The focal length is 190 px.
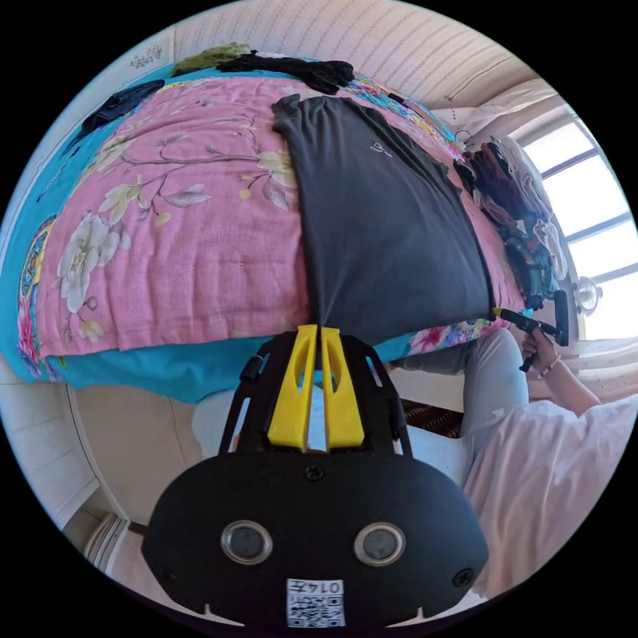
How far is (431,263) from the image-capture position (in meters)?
0.246

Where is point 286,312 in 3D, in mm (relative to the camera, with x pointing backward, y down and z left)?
(-177, -13, 33)

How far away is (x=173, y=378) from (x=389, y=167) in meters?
0.471

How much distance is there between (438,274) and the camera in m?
0.252

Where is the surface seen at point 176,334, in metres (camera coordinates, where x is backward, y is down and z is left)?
(-0.144, 0.008, 0.136)

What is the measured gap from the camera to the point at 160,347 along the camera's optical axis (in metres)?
0.144

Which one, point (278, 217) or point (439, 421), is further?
point (439, 421)

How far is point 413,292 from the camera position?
0.760 feet

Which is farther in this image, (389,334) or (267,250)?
(389,334)

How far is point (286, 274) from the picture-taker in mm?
172

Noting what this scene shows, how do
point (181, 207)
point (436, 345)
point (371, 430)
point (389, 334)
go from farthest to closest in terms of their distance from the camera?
point (436, 345)
point (389, 334)
point (181, 207)
point (371, 430)

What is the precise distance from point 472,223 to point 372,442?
1.942 ft

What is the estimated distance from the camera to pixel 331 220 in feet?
0.633

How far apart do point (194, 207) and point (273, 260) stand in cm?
10.7

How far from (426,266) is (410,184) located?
0.188 m

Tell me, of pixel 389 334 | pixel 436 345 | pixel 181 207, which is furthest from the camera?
pixel 436 345

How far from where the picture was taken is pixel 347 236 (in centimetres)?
19.8

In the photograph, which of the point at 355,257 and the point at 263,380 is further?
the point at 355,257

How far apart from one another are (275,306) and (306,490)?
0.151 metres

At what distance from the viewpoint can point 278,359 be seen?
3.64 inches

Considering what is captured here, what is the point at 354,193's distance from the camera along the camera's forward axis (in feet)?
0.684

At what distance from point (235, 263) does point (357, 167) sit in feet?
0.778

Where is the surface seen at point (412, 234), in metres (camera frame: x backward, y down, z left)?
(-0.237, -0.134, -0.134)
